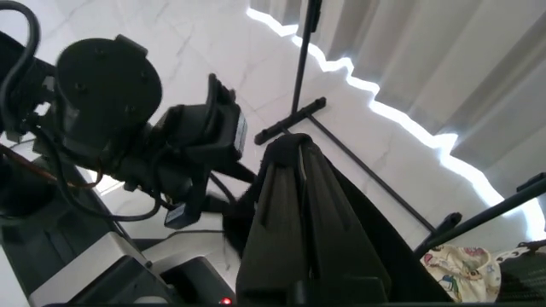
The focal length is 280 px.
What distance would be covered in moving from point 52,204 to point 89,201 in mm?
63

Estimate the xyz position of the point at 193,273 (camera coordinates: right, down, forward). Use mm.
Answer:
(-189, 291, 665)

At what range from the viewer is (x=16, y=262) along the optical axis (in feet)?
1.414

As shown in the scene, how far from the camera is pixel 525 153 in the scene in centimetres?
95.4

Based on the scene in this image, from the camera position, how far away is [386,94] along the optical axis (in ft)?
4.136

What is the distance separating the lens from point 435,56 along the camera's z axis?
1.041m

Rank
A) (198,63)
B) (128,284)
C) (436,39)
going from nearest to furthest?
1. (128,284)
2. (436,39)
3. (198,63)

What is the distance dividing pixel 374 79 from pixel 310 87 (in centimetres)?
30.5

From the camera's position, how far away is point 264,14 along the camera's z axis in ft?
5.471

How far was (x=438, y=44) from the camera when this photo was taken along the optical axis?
3.312ft

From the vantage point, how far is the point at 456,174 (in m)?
1.129

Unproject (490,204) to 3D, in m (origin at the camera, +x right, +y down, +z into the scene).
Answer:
(0.855, 0.198, 1.059)

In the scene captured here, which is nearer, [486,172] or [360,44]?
[486,172]

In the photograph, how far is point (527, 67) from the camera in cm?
84.0

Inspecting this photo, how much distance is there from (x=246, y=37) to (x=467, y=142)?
46.92 inches

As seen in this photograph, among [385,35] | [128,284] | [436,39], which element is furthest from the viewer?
[385,35]

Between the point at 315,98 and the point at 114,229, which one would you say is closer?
the point at 114,229

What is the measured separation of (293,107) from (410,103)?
1.751 feet

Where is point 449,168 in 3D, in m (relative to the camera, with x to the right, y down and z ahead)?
(0.745, 0.062, 1.141)

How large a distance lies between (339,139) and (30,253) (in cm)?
105.6

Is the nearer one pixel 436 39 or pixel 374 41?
pixel 436 39

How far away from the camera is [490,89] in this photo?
0.950 meters

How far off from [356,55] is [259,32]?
0.568 m
